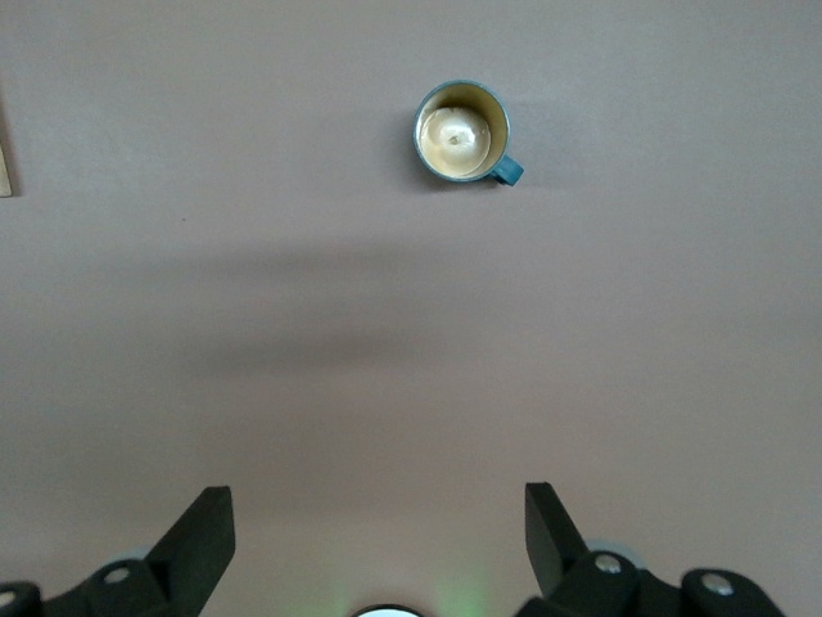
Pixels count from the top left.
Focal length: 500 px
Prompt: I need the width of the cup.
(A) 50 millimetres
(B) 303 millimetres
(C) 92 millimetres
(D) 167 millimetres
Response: C

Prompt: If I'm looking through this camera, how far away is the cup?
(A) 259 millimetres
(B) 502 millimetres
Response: B

